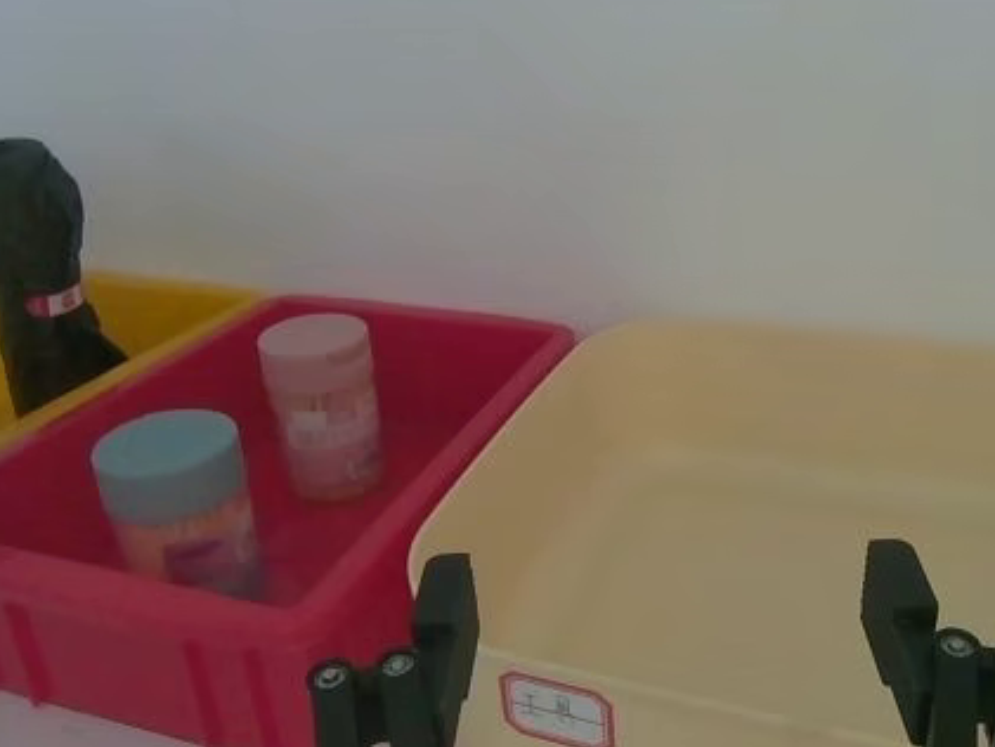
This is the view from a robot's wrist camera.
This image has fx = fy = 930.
Input: Can I get the width of the pale pink canister @ (315, 355)?
Output: About 4.3cm.
Input: Please tell me how long the pale pink canister @ (315, 355) is.
Output: About 8.7cm.
